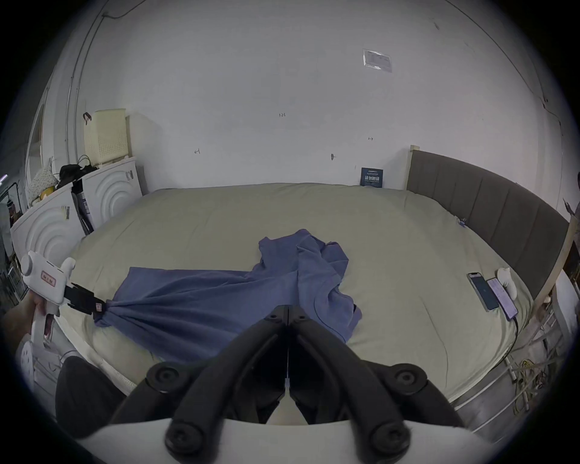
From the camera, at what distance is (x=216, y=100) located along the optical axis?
34.56 inches

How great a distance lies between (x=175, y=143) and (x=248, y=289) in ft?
4.374

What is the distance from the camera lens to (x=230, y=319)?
26.1 cm

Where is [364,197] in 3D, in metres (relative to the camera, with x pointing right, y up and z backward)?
(0.384, 0.181, -0.825)

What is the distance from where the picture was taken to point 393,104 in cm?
83.6

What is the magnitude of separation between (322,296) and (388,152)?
1.192 metres

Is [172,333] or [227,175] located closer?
[172,333]

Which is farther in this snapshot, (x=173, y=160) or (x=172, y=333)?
(x=173, y=160)

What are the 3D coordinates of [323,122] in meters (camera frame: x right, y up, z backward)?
(0.215, 0.716, -0.956)

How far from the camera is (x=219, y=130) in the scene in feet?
3.237

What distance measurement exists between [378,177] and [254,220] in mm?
989

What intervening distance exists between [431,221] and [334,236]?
46.7cm

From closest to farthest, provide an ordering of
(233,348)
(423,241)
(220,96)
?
(233,348) < (423,241) < (220,96)

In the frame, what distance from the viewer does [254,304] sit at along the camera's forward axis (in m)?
0.289

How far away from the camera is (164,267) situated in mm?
370

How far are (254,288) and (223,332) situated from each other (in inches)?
4.13

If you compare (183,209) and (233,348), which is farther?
(183,209)

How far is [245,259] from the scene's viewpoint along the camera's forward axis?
0.414 metres

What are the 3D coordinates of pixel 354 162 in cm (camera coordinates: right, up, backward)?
(44.4, 48.3, -107.5)

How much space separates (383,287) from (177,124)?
1.536 metres

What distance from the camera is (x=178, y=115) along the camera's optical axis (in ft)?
2.982

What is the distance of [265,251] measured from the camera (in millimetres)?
421

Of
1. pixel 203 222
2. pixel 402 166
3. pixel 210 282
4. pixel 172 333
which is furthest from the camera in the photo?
pixel 402 166
